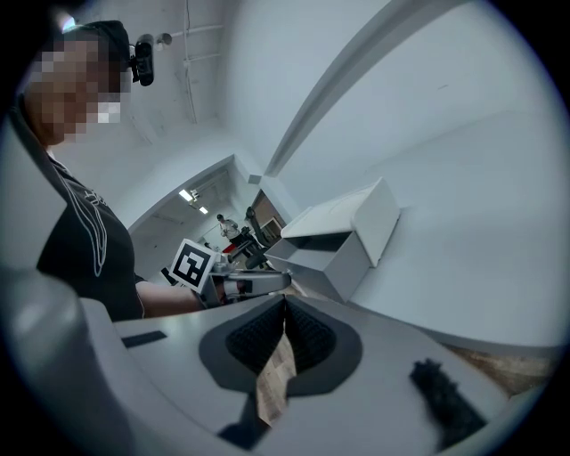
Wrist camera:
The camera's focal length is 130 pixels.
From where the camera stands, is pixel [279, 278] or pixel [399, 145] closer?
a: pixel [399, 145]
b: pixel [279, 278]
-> b
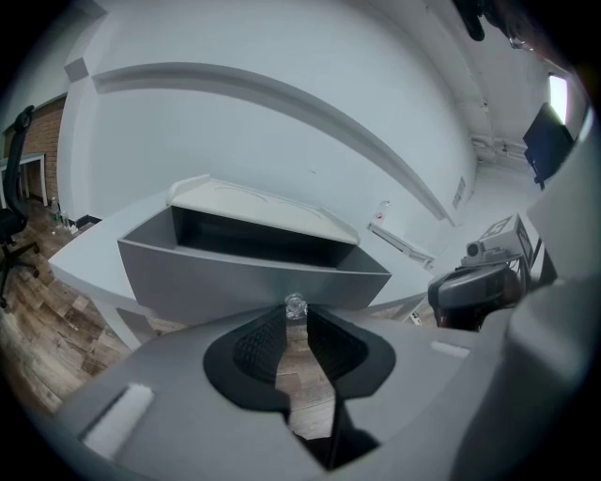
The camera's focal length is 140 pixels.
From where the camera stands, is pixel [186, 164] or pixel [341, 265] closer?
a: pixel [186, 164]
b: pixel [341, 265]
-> b
